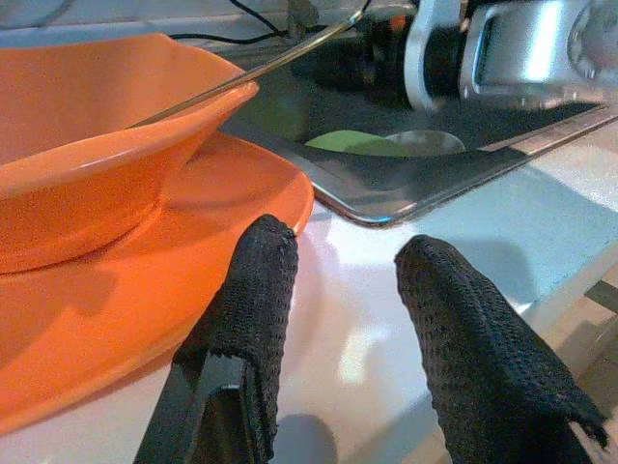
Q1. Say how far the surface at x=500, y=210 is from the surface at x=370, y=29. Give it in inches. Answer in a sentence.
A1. The Euclidean distance from the surface at x=500, y=210 to the surface at x=370, y=29 measures 5.3 inches.

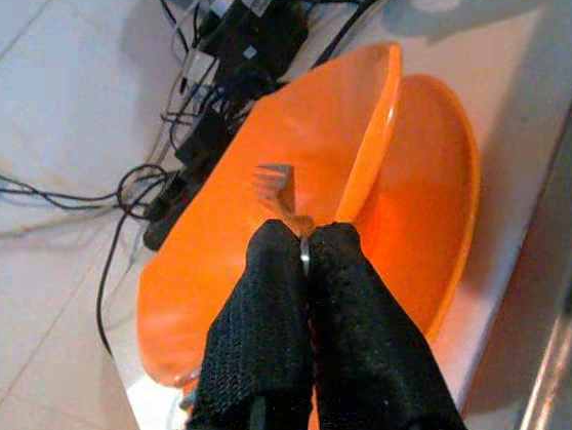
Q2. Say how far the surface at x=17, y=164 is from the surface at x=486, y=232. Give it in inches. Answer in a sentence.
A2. The Euclidean distance from the surface at x=17, y=164 to the surface at x=486, y=232 measures 26.9 inches.

